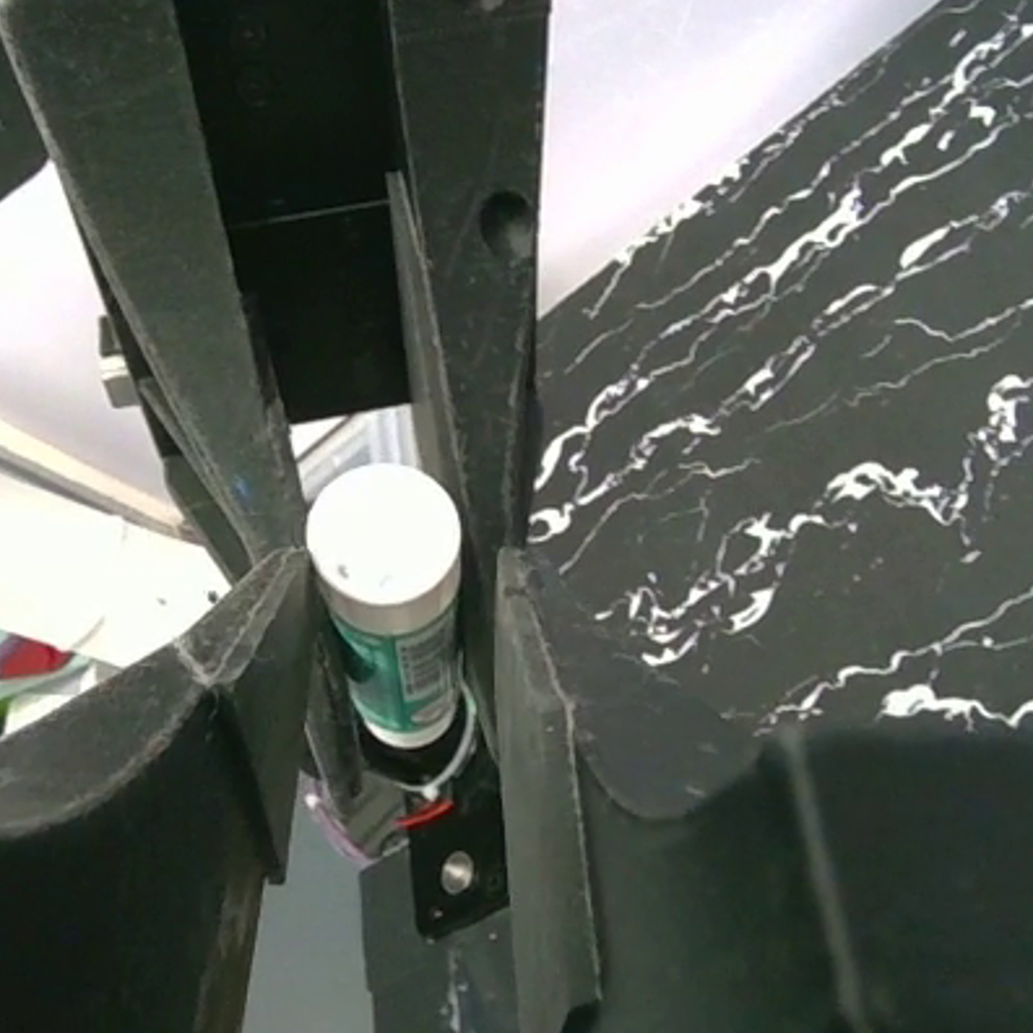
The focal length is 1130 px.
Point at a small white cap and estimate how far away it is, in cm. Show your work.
Location: (383, 534)
Opposite edges: (359, 467), (419, 628)
Span in pixels = √((419 - 359)² + (628 - 467)²) = 172 px
Actual span ≈ 2.3 cm
Depth = focal length × actual span / span in pixels = 1130 × 2.3 / 172 = 15.1 cm
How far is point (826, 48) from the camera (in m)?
0.659
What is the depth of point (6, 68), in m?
0.232
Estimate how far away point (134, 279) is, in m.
0.152
